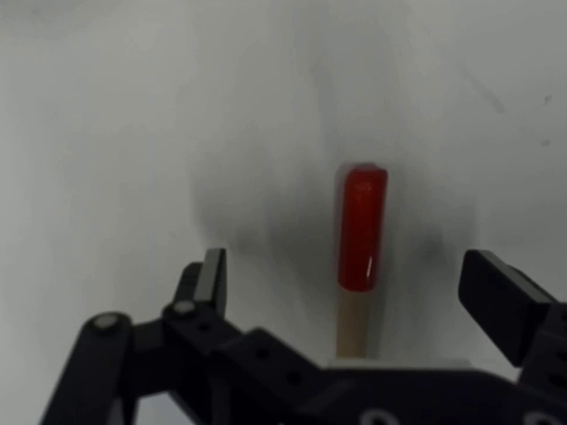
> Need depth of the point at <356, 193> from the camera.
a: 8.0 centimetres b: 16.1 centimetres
b: 16.1 centimetres
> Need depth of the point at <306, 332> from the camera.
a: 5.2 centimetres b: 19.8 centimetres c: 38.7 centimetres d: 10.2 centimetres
b: 19.8 centimetres
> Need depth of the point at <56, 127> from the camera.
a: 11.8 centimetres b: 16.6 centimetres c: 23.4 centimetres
b: 16.6 centimetres
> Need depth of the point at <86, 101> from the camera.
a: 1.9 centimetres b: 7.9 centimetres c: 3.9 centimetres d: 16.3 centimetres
d: 16.3 centimetres
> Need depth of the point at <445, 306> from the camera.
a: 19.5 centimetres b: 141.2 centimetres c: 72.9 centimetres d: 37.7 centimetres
a: 19.5 centimetres
